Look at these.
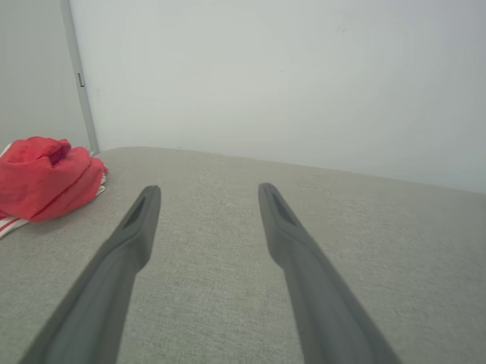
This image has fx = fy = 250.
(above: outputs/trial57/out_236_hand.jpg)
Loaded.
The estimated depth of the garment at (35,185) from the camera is 24 centimetres.
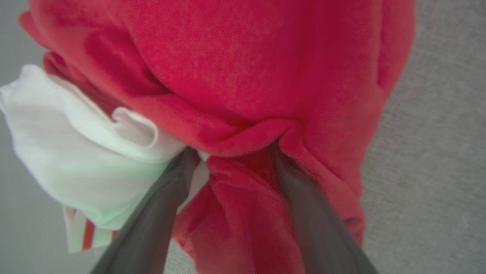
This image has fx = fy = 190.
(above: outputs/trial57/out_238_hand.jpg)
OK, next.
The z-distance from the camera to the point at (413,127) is 7 centimetres.
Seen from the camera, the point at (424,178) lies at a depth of 8 centimetres.
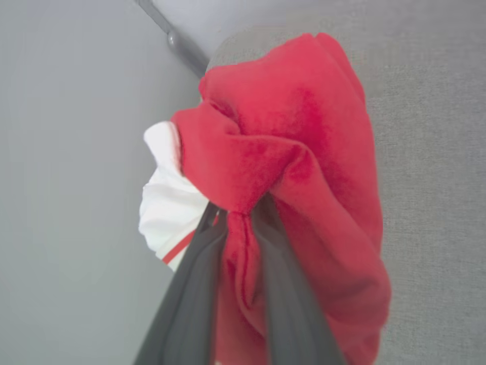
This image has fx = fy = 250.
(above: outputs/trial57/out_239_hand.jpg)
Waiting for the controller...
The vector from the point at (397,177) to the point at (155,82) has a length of 47 centimetres.
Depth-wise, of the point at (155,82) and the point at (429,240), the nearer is the point at (429,240).
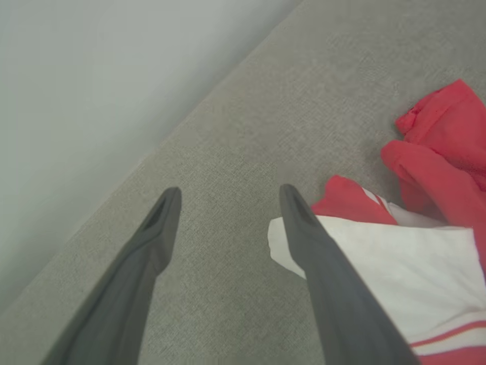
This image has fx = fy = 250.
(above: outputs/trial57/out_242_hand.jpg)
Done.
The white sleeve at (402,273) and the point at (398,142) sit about 10 centimetres from each other.
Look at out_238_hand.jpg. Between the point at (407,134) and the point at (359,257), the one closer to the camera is the point at (359,257).
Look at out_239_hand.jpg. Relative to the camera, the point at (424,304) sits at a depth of 23 centimetres.
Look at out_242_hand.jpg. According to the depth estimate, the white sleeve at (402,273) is 15 centimetres from the camera.
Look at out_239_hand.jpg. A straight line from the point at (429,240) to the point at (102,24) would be 53 centimetres long.
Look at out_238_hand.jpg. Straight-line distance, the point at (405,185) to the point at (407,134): 2 centimetres.
